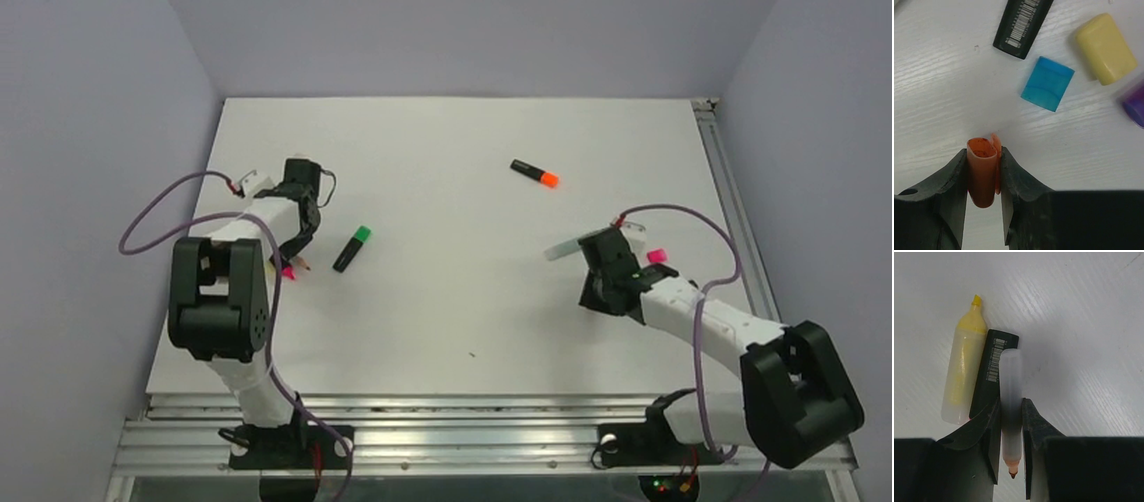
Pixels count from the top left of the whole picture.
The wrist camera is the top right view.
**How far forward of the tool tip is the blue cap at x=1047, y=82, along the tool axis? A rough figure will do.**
3 centimetres.

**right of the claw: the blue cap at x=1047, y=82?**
Yes.

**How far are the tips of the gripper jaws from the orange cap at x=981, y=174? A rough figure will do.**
3 centimetres.

